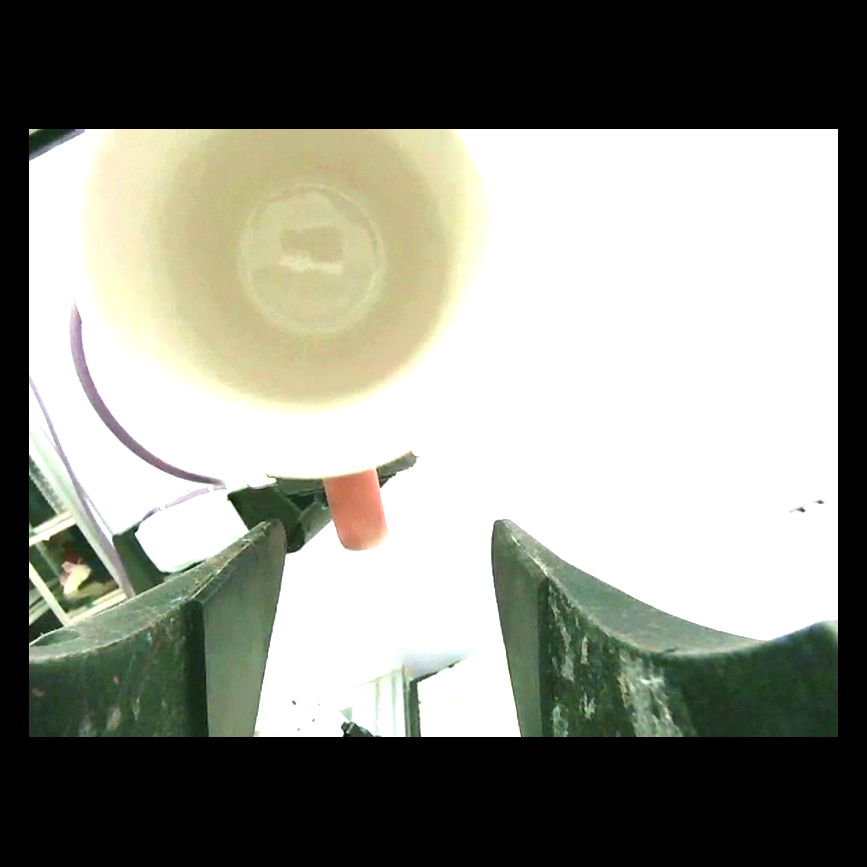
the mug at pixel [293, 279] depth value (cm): 14.5
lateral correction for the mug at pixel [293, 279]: left
